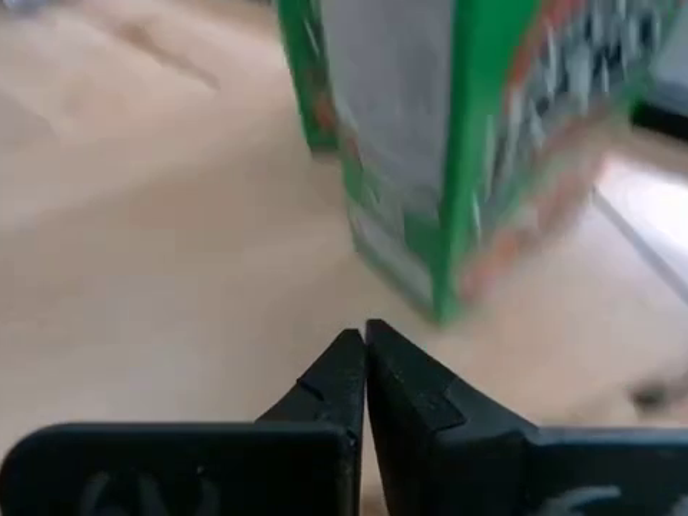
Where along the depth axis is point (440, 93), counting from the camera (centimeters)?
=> Approximately 9.0 centimeters.
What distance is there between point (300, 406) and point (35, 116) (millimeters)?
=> About 340 millimeters, straight-line.
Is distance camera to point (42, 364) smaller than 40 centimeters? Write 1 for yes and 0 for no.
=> 1
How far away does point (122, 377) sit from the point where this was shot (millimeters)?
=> I'd estimate 148 millimeters.
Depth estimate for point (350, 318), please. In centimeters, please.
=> Its depth is about 15.4 centimeters.
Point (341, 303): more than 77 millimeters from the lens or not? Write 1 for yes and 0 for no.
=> 1
